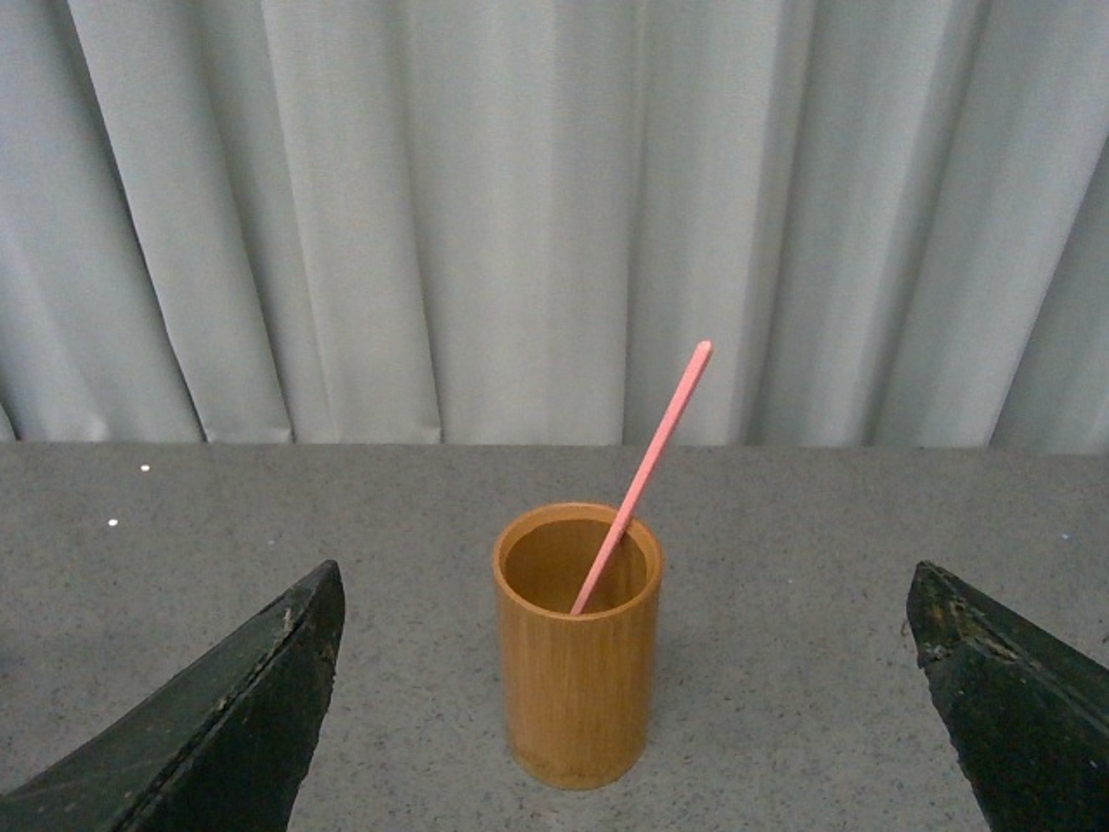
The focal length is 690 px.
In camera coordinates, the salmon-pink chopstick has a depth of 12.8 inches.
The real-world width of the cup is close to 2.8 inches.
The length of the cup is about 5.7 inches.
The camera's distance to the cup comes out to 12.2 inches.
